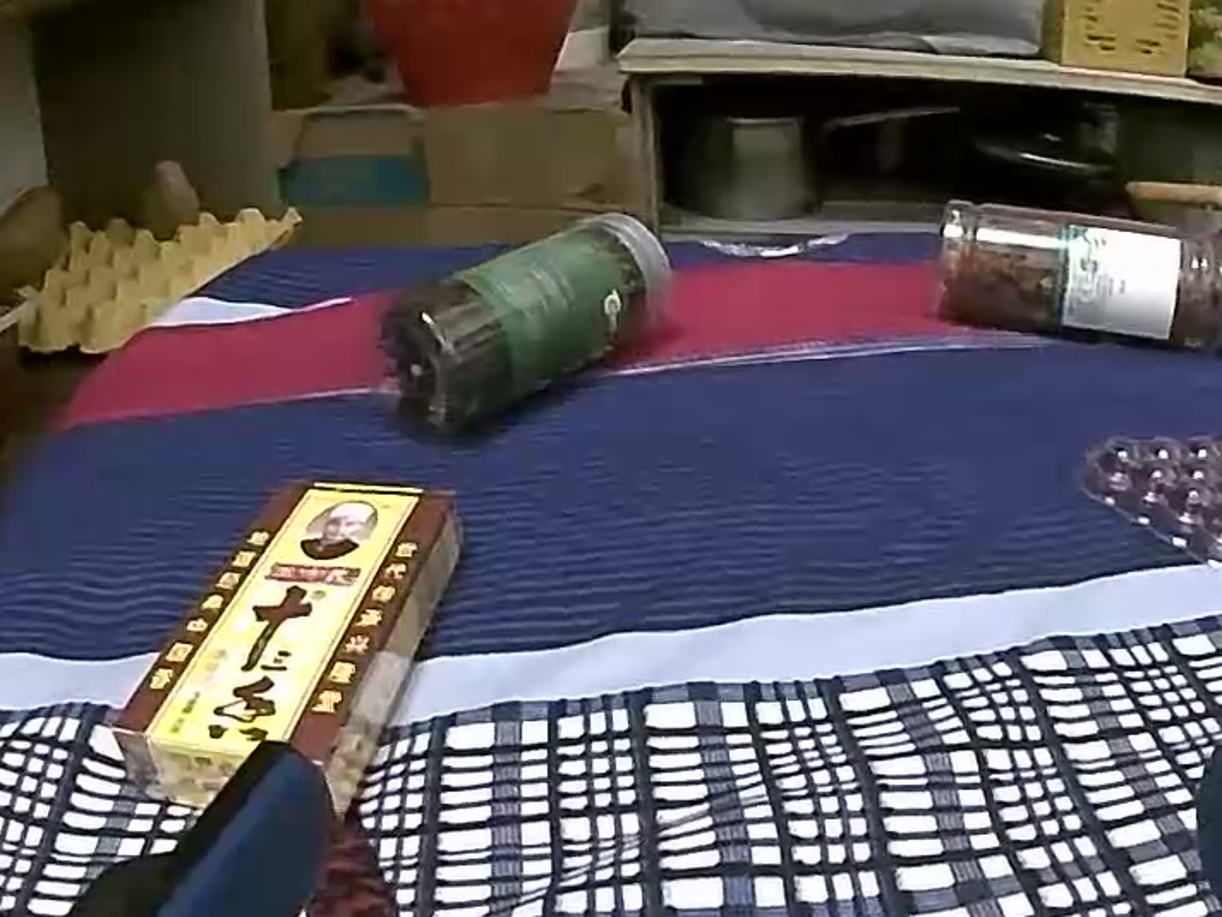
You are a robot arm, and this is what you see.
In image coordinates where x increases rightward, what sign, negative or positive, does the horizontal displacement from the dark green-labelled jar located at [527, 320] to the white-labelled jar located at [1094, 277] have?
(A) positive
(B) negative
Answer: A
When shrinking the frame from the left edge only, which survives the crop longest, the dark green-labelled jar located at [527, 320] or the white-labelled jar located at [1094, 277]?
(A) the dark green-labelled jar
(B) the white-labelled jar
Answer: B
